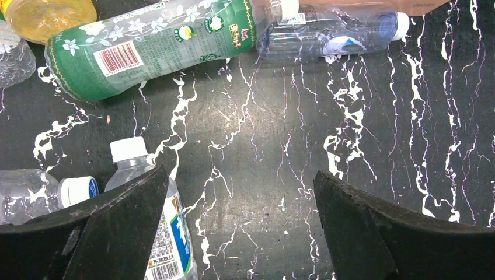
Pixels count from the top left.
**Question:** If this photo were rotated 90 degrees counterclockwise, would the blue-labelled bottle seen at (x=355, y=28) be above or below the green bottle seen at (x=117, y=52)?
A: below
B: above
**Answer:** B

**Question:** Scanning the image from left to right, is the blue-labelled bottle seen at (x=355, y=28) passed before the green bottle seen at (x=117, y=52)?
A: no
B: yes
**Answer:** A

